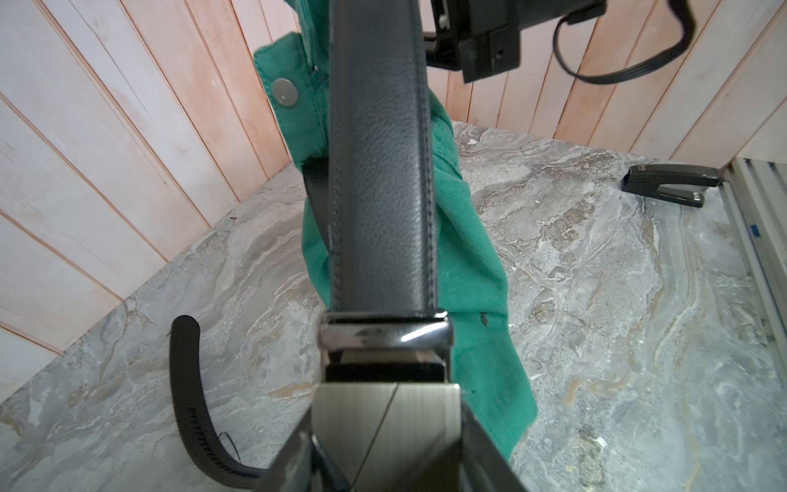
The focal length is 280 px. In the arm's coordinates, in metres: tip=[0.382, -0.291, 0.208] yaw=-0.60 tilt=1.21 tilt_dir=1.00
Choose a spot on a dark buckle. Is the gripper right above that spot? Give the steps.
Dark buckle: at (385, 409)
Going straight down, the gripper lands at: (406, 474)
Offset right in the image ~ 0.003 m
Offset up in the image ~ -0.009 m (measured parallel to the ground, though from here the point appears above the landing spot)
Image right, in the arm's axes = (cos(yaw), sin(yaw)) = (cos(-0.60), sin(-0.60)) = (0.825, -0.565)
Image up, in the arm's axes = (-sin(yaw), cos(yaw)) = (0.565, 0.825)
Move = offset right * image right + offset up * image up = 0.003 * (0.825, -0.565) + (-0.009) * (0.565, 0.825) = (-0.003, -0.009) m
Goal = tip + move = (0.382, -0.291) + (-0.003, -0.009) = (0.379, -0.300) m
Distance to move = sqrt((-0.003)**2 + (-0.009)**2) = 0.009 m
Lined up (within 0.02 m)? 0.009 < 0.02, so yes
